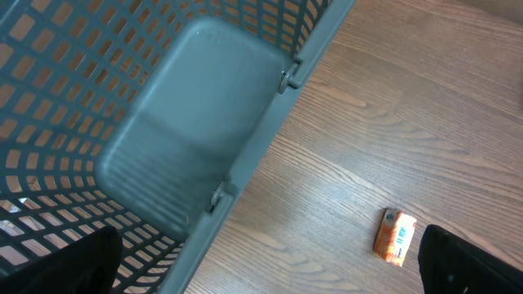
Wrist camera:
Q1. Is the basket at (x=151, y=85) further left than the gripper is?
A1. yes

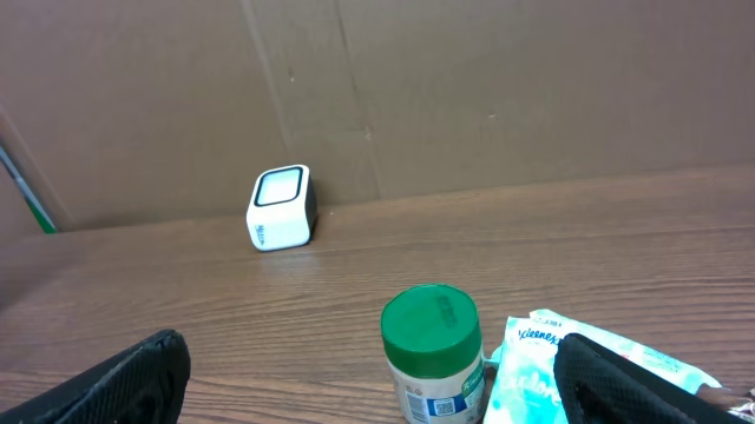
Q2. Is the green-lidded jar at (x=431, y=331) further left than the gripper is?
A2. no

